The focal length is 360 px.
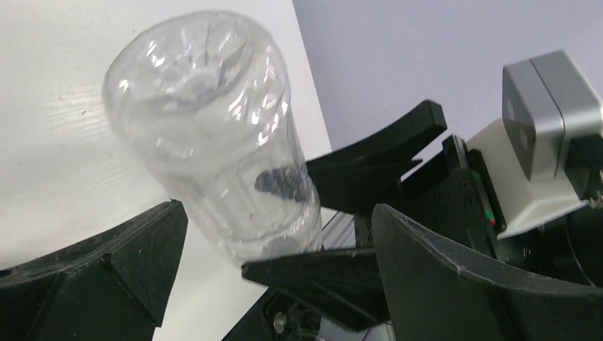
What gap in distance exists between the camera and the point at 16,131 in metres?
0.278

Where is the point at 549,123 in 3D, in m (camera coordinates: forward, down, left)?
(0.136, -0.018, -0.093)

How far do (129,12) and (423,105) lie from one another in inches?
13.53

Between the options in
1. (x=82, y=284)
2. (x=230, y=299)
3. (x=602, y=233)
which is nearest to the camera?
(x=82, y=284)

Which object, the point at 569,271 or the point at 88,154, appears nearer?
the point at 569,271

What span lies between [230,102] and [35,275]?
0.083m

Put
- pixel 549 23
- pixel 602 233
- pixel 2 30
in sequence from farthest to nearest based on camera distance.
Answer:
pixel 549 23 → pixel 2 30 → pixel 602 233

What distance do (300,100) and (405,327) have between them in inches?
23.84

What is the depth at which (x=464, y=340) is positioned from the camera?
0.231 ft

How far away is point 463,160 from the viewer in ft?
0.625

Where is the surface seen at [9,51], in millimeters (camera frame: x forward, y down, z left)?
(280, -98, 241)

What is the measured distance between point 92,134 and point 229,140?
0.265 meters

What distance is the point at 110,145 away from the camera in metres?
0.346

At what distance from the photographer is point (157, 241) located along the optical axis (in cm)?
11.8

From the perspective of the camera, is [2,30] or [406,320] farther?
[2,30]

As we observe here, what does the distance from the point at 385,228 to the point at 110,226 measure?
0.302 meters

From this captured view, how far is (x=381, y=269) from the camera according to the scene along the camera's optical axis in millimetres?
133

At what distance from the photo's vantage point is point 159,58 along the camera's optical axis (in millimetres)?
135

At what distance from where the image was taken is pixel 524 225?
0.547 feet

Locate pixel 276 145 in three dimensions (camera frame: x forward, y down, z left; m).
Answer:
(0.142, -0.010, 0.010)

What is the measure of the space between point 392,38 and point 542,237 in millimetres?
571

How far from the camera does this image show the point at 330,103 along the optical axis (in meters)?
0.790

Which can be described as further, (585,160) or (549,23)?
(549,23)
